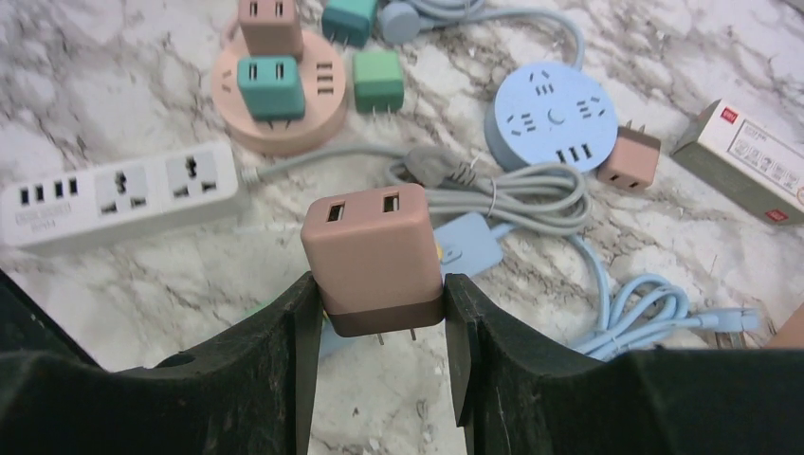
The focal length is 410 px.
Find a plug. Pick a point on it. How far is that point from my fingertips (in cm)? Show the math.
Where the fingertips would meet: pixel (386, 281), depth: about 14.9 cm
Plug: pixel (627, 171), depth: about 34.2 cm
Forward = object depth - fingertip depth = 34.2 - 14.9 = 19.3 cm
Right of the fingertips: about 19.3 cm
Down from the fingertips: about -6.8 cm
Total distance = sqrt(forward^2 + right^2 + down^2) = sqrt(19.3^2 + 19.3^2 + (-6.8)^2) = 28.1 cm
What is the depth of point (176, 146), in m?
0.338
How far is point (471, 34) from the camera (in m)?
0.398
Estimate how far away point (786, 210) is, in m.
0.345
